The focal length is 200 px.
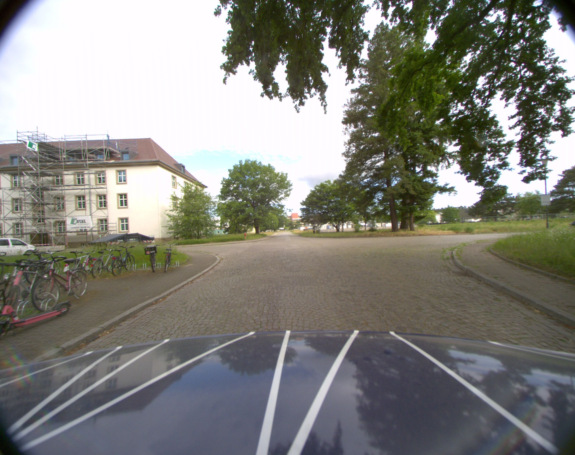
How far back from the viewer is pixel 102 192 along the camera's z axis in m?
29.1

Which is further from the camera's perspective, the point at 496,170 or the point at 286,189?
the point at 286,189

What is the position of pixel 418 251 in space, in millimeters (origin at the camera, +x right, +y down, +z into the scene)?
(7855, 1290, 12180)

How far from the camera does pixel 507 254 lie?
8365mm

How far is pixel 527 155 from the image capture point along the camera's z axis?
7841 mm

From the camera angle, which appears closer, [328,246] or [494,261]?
[494,261]

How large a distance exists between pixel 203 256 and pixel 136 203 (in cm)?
2254

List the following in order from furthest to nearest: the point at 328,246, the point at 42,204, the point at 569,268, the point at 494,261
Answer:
the point at 42,204 > the point at 328,246 > the point at 494,261 > the point at 569,268

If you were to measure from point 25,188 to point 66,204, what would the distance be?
188 inches

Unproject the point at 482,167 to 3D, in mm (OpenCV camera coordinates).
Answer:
(8244, -2640, 8596)

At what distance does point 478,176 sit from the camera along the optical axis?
8517 mm

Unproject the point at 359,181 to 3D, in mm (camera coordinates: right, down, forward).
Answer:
(8449, -5686, 23899)

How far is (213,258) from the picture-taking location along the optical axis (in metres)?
13.0

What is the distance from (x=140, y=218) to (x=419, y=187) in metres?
36.9

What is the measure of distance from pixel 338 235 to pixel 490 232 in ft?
56.3

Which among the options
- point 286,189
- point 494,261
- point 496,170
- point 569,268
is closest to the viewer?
point 569,268

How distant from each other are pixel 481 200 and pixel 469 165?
1.67 meters

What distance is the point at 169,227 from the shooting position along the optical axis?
31423 millimetres

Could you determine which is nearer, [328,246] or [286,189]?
[328,246]

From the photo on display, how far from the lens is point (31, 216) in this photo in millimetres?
29084

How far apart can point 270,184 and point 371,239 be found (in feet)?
91.6

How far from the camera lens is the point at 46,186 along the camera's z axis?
95.3 feet

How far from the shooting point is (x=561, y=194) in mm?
69789
